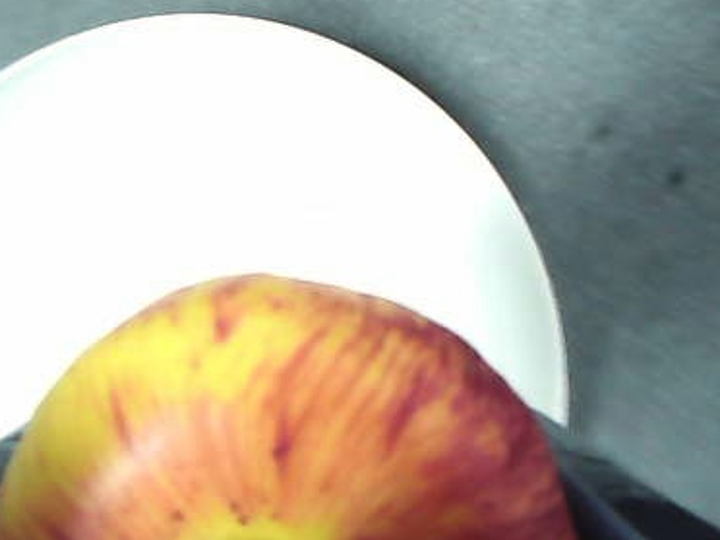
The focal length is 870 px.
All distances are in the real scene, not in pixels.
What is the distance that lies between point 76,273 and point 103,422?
0.184 metres

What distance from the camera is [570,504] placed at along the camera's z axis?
0.106 meters

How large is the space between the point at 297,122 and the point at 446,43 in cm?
5.3

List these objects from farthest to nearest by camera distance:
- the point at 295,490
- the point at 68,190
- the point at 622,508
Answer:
the point at 68,190 → the point at 622,508 → the point at 295,490

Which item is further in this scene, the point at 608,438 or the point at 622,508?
the point at 608,438

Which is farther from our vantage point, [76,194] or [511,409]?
[76,194]

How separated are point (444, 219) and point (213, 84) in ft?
0.250

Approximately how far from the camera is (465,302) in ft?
0.809

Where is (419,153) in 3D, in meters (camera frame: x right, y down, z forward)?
(0.016, -0.032, 0.241)

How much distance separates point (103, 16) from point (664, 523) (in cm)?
22.7

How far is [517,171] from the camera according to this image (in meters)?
0.262

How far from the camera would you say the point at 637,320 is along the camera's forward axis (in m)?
0.259

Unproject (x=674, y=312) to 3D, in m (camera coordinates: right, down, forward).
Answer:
(0.089, 0.012, 0.259)

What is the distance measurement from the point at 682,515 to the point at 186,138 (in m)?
0.188

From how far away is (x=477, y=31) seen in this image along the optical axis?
0.866ft

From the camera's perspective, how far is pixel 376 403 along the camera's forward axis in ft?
0.277

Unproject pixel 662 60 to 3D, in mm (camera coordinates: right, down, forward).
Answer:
(88, -61, 263)

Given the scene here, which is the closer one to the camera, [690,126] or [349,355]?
[349,355]

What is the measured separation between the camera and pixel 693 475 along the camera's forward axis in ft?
0.838

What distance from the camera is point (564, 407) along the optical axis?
23.2cm

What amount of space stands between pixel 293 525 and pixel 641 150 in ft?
0.685

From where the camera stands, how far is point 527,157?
0.859 ft

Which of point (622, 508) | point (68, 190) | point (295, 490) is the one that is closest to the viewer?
point (295, 490)
